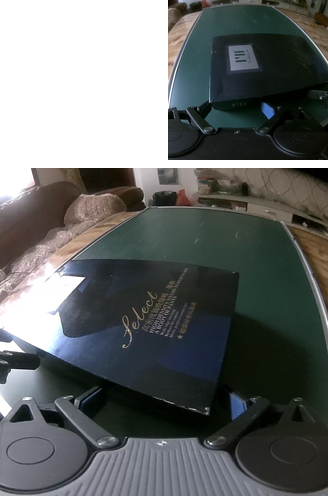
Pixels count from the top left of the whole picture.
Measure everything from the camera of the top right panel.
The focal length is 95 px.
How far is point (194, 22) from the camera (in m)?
0.38
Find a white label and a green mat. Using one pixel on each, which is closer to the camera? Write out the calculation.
White label: at (243, 58), depth ≈ 16.5 cm
Green mat: at (234, 25), depth ≈ 34.1 cm
Depths: 16.5 < 34.1
Closer: white label
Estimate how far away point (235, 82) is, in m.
0.14
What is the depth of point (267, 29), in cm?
32.8
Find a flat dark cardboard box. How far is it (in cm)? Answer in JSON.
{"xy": [259, 68], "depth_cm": 15.2}
